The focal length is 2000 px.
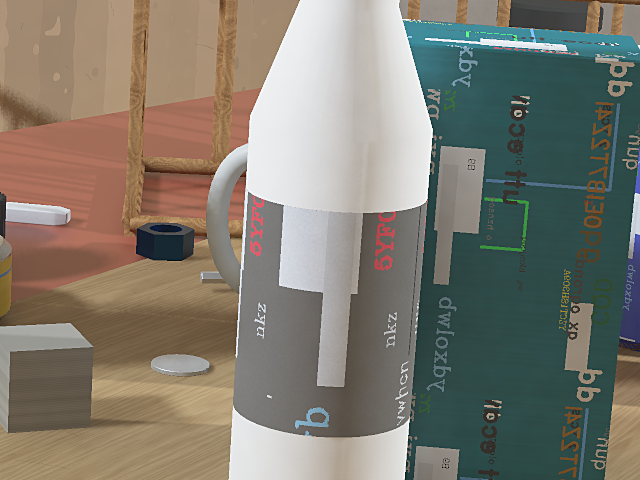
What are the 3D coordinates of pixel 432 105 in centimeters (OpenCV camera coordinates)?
(3.8, -4.6, 68.2)

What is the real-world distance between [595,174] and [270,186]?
11.9cm

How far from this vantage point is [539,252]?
691mm

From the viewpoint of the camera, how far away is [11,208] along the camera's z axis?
1071mm

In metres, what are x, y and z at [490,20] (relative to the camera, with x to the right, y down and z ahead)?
(0.330, -0.425, 3.879)

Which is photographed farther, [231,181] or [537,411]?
[231,181]

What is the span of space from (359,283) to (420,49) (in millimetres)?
90

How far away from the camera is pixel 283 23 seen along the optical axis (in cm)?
170.1

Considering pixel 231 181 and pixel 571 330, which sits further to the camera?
pixel 231 181

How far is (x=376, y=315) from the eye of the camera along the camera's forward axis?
25.33 inches

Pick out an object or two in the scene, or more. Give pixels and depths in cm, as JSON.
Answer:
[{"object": "cube", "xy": [44, 378], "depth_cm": 75.0}, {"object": "nut", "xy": [165, 241], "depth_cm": 100.9}]

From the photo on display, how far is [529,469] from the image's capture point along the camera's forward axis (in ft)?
2.328

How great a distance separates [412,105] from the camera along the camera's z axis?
2.095 feet

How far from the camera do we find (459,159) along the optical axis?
68.5cm

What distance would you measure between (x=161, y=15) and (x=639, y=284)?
741mm

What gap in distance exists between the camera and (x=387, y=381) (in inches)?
25.71

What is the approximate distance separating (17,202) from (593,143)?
1.675 ft

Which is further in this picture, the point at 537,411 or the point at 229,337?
the point at 229,337
